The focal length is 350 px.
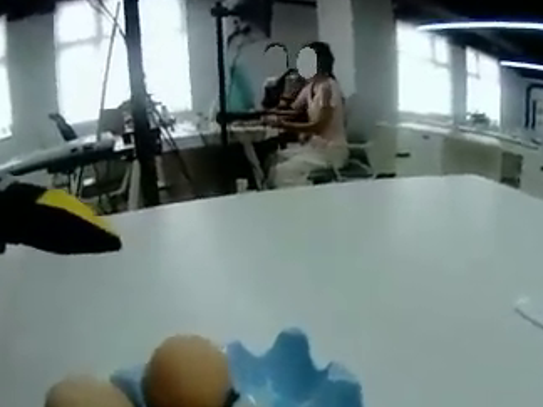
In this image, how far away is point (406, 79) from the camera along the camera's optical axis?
5.03 m

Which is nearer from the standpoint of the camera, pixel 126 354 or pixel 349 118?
pixel 126 354

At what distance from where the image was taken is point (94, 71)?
3.67 metres

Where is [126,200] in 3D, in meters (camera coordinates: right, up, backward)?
(-0.859, 0.040, -1.983)

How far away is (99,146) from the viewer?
1.751 feet

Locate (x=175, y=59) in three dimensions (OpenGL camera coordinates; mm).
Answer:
(-1165, 1897, -4147)

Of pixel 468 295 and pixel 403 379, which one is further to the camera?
pixel 468 295

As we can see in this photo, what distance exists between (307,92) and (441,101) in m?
4.27

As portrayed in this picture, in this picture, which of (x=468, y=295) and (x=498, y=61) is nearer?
(x=468, y=295)

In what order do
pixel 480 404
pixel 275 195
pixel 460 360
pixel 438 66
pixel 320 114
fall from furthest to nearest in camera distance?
pixel 438 66
pixel 320 114
pixel 275 195
pixel 460 360
pixel 480 404

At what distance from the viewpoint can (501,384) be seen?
0.17 meters

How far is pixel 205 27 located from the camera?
4.21 meters

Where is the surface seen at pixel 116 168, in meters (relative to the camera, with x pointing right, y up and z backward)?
(-0.930, 0.241, -1.996)

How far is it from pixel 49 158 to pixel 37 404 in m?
0.47

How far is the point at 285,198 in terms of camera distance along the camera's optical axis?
579 mm

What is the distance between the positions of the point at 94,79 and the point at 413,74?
4566 mm

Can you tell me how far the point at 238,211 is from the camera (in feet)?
1.68

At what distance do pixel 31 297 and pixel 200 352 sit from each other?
0.24 meters

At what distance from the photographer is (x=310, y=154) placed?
216.3 cm

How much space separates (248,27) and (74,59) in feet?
10.12

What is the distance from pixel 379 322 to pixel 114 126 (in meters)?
2.94

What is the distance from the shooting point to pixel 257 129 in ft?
6.76

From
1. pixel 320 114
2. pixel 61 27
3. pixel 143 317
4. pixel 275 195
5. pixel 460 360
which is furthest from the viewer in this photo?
pixel 61 27
